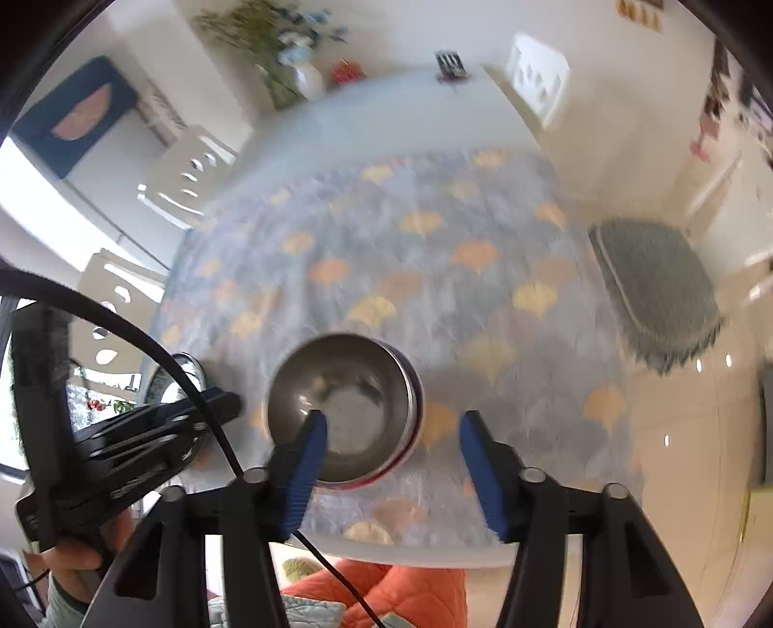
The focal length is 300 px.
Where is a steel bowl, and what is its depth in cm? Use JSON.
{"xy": [366, 389], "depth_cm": 26.0}
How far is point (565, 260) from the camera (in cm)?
31.8
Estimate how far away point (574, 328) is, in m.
0.287
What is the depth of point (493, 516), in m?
0.071
